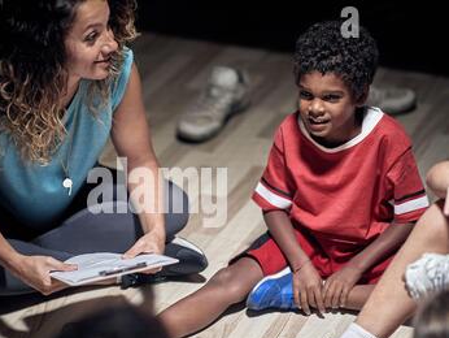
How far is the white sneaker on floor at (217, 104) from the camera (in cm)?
321.5
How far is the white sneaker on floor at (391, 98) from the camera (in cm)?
316.8
